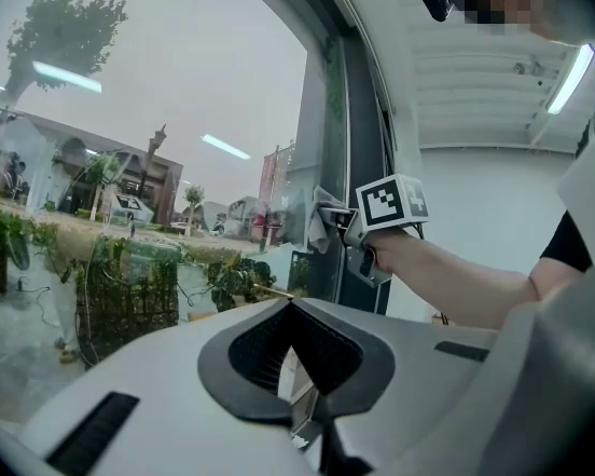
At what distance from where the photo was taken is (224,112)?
361 millimetres

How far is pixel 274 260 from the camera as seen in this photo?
50.7 cm

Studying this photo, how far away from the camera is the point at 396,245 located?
22.4 cm

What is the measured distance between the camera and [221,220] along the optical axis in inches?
15.39

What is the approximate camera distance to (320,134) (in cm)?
60.6

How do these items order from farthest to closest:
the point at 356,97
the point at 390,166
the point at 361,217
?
the point at 390,166, the point at 356,97, the point at 361,217

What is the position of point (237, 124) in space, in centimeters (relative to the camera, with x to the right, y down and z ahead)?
(-17.7, -33.8, 39.7)

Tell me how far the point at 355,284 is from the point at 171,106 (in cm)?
73.7

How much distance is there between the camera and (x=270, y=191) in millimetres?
493

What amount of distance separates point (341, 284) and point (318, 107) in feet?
2.519

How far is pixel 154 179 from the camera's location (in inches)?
10.48

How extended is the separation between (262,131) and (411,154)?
4.744ft

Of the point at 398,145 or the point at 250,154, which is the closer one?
the point at 250,154

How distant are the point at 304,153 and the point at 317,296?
0.535m

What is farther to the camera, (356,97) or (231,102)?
(356,97)

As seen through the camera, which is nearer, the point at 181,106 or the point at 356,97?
the point at 181,106

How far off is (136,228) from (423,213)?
20.38 inches

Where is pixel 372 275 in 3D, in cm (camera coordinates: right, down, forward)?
(12.6, 6.5, 26.2)

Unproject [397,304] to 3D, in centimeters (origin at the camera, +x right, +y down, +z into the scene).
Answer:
(86.3, 59.3, 127.0)

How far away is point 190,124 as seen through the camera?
0.299 m

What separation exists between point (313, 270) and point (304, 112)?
2.122ft

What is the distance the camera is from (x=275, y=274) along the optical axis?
509 millimetres

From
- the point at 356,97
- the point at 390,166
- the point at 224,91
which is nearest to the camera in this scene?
the point at 224,91
